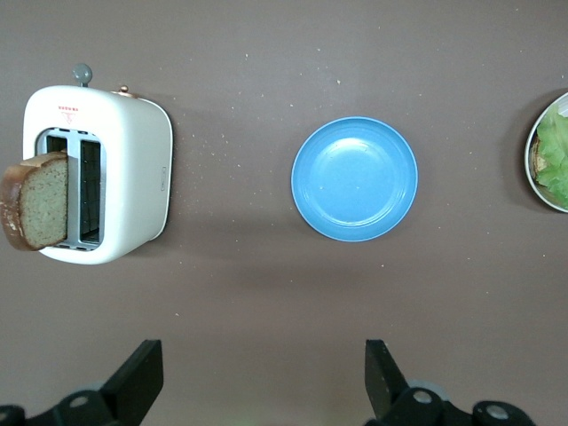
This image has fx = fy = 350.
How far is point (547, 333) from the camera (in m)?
0.609
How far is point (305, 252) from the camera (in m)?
0.596
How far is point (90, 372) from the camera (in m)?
0.661
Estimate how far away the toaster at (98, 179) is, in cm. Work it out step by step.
Actual span ≈ 21.4 cm
Opposite edges: (98, 90), (98, 263)
Apparent span = 263 − 90 = 173 px
Depth = focal length × actual span ÷ apparent span = 350 × 21.4 ÷ 173 = 43.3 cm
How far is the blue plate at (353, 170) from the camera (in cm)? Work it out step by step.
Actual span ≈ 19.9 cm
Opposite edges: (291, 179), (417, 179)
Apparent span = 417 − 291 = 126 px
Depth = focal length × actual span ÷ apparent span = 350 × 19.9 ÷ 126 = 55.3 cm
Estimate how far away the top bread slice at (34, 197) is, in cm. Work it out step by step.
Actual span ≈ 10.3 cm
Opposite edges: (34, 157), (34, 249)
Apparent span = 249 − 157 = 92 px
Depth = focal length × actual span ÷ apparent span = 350 × 10.3 ÷ 92 = 39.2 cm
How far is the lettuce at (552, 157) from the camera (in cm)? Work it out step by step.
Actual span ≈ 13.1 cm
Opposite edges: (552, 106), (552, 193)
Apparent span = 193 − 106 = 87 px
Depth = focal length × actual span ÷ apparent span = 350 × 13.1 ÷ 87 = 52.7 cm
